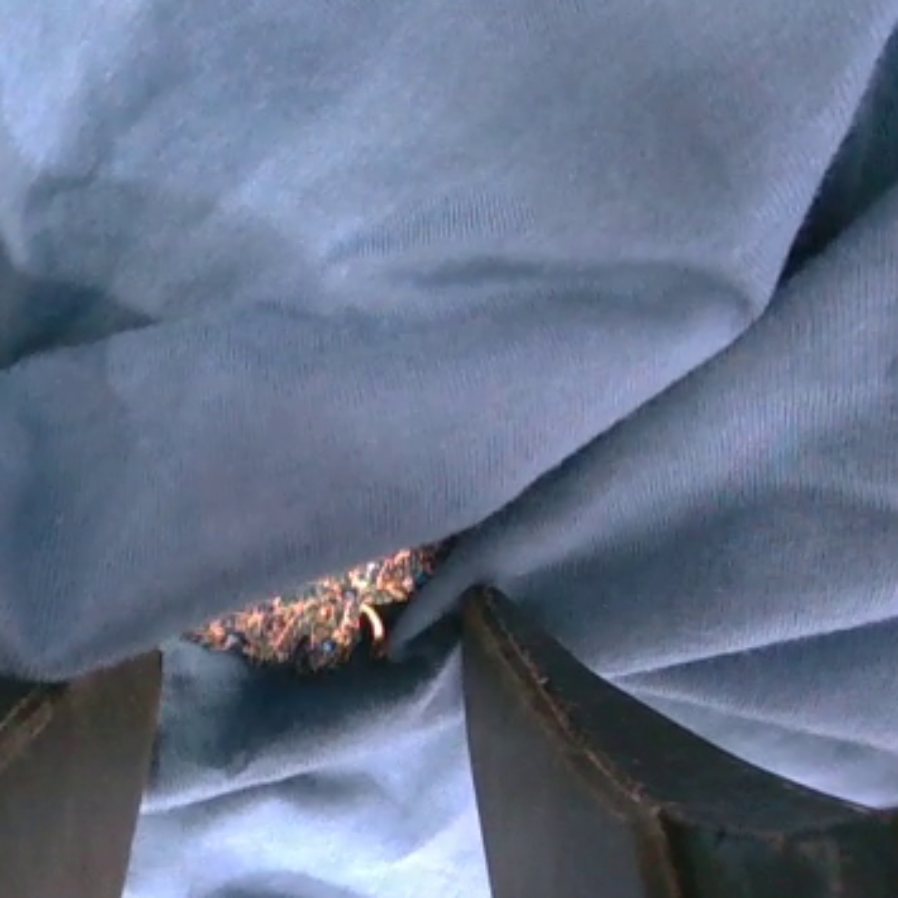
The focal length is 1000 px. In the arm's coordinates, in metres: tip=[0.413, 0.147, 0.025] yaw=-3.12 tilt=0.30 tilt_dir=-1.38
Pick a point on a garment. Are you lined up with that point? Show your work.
Garment: pixel (34, 276)
Going straight down, the gripper lands at: (308, 609)
Offset right in the picture ≈ -0.034 m
Offset up in the picture ≈ 0.051 m
Picture right, in the arm's axes = (cos(yaw), sin(yaw)) = (cos(-3.12), sin(-3.12)) = (-1.000, -0.022)
Picture up, in the arm's axes = (-sin(yaw), cos(yaw)) = (0.022, -1.000)
Move = offset right * picture right + offset up * picture up = -0.034 * (-1.000, -0.022) + 0.051 * (0.022, -1.000) = (0.035, -0.050) m
New position = tip + move = (0.413, 0.147) + (0.035, -0.050) = (0.448, 0.097) m
Length of the move = sqrt(0.035^2 + (-0.050)^2) = 0.061 m
Lined up (within 0.02 m)? 0.061 >= 0.02, so no
